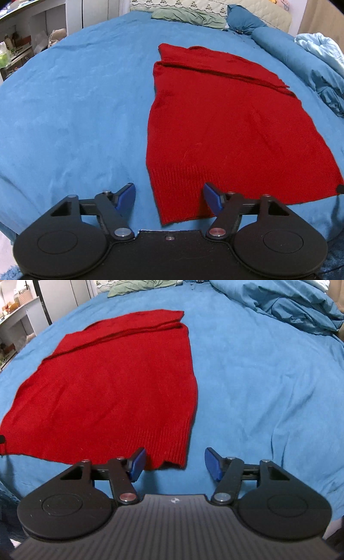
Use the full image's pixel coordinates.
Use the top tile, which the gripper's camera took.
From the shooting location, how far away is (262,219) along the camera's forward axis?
61mm

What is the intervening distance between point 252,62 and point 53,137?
654mm

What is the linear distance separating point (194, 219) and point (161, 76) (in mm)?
273

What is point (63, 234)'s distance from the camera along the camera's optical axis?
4.7 centimetres

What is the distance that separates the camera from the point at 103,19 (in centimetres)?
96.6

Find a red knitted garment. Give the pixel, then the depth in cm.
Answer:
(226, 120), 24.3 cm

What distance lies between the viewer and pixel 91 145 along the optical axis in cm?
17.9

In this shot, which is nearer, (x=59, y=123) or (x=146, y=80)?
(x=59, y=123)

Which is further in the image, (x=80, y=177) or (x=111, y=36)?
(x=111, y=36)

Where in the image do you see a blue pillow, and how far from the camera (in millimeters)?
(245, 19), 1065 millimeters

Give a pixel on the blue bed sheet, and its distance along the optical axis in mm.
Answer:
(75, 107), 216 mm

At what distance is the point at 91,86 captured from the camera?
10.08 inches

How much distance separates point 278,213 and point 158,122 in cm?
18.4

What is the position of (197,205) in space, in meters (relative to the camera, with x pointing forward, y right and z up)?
(0.147, 0.028, -0.061)

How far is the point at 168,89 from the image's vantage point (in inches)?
10.83

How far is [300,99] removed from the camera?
1.301ft

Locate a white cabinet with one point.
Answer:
(25, 43)

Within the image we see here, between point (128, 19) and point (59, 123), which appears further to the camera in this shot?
point (128, 19)

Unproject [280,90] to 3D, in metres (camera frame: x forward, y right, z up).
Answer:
(0.371, 0.341, 0.166)

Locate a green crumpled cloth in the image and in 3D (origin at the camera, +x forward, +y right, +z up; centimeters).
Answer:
[189,17], at (100.0, 17.1, 107.1)

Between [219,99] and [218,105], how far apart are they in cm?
2.3

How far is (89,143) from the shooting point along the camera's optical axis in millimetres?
180
